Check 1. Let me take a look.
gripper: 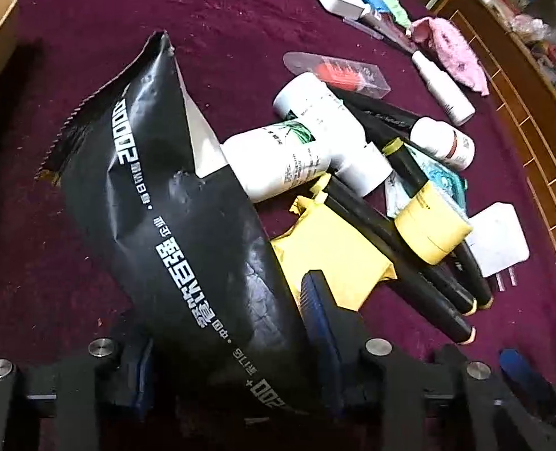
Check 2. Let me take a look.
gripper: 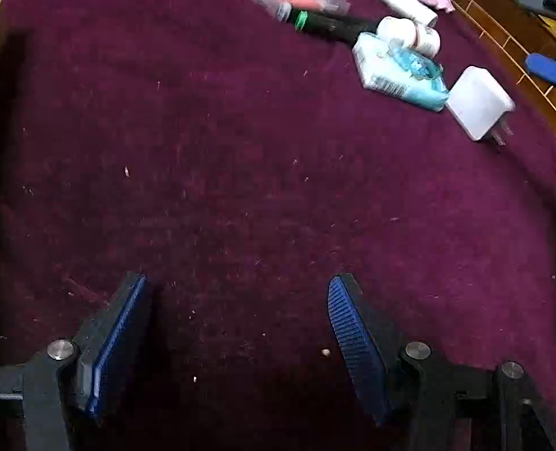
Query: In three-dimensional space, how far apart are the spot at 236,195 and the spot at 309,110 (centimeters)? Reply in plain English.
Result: roughly 8.0 centimetres
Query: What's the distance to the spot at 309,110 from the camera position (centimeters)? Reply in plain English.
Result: Estimated at 19.9 centimetres.
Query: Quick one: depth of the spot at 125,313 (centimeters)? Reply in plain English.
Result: I'd say 9.0 centimetres.
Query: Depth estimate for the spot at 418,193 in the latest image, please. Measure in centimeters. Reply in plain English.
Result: I'd estimate 19.3 centimetres.
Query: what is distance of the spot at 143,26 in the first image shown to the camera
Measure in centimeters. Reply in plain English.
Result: Estimated at 19.1 centimetres.
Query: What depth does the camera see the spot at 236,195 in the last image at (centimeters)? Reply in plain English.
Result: I'd estimate 15.3 centimetres.
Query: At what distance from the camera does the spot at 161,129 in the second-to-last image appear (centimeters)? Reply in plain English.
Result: The camera is 8.0 centimetres from the spot at 161,129 in the second-to-last image.
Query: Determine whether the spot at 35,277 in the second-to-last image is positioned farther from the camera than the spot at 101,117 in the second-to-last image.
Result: yes
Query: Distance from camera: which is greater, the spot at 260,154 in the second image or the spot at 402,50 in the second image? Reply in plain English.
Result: The spot at 402,50 in the second image is the farther one.
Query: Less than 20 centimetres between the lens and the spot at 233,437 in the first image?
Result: yes
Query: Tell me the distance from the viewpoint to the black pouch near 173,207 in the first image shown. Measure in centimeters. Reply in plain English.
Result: Estimated at 8.1 centimetres.
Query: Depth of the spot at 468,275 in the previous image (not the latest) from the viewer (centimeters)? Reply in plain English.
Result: I'd estimate 21.8 centimetres.
